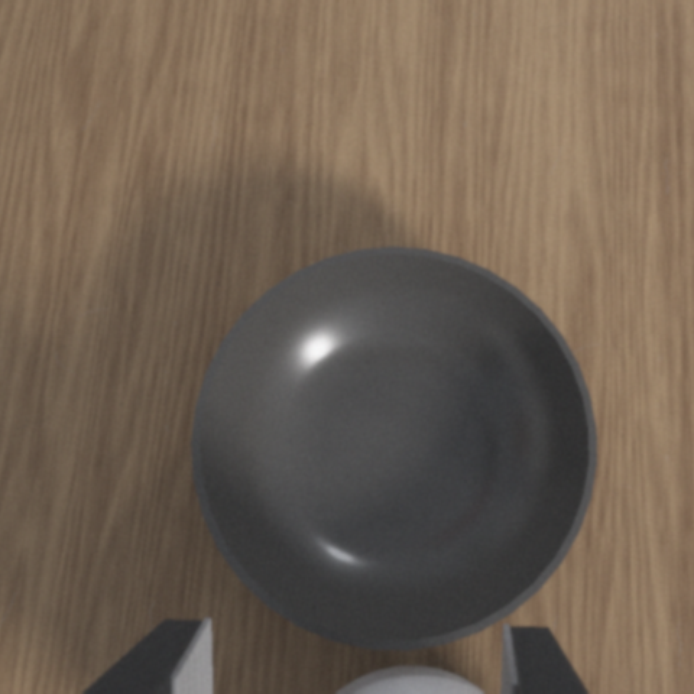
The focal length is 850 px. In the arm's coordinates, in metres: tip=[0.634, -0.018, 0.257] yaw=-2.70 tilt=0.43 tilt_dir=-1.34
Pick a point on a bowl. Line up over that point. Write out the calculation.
Bowl: at (393, 448)
Going straight down, the gripper lands at: (353, 605)
Error right in the picture ≈ 0.013 m
Error up in the picture ≈ 0.058 m
Picture right, in the arm's axes = (cos(yaw), sin(yaw)) = (cos(-2.70), sin(-2.70)) = (-0.904, -0.427)
Picture up, in the arm's axes = (-sin(yaw), cos(yaw)) = (0.427, -0.904)
Move = error right · picture right + error up · picture up = 0.013 · (-0.904, -0.427) + 0.058 · (0.427, -0.904) = (0.013, -0.058) m
Target = tip + move = (0.634, -0.018) + (0.013, -0.058) = (0.647, -0.076) m
Length of the move = √(0.013² + (-0.058)²) = 0.059 m
Lined up before moving (within 0.02 m)? 0.059 ≥ 0.02, so no
